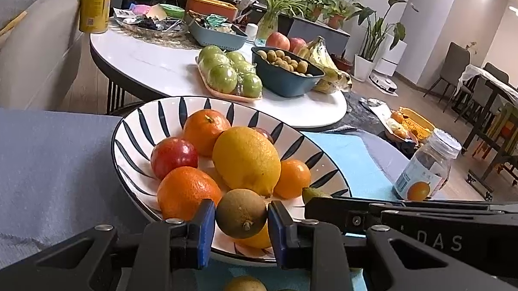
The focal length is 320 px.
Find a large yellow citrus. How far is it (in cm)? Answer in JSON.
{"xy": [246, 160], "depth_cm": 22.3}
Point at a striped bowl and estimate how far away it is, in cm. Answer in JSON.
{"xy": [134, 140], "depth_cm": 23.2}
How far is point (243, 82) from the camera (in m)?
0.669
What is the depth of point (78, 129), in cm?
25.3
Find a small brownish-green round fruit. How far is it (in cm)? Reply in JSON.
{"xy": [241, 213], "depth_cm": 15.0}
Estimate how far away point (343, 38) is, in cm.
290.6
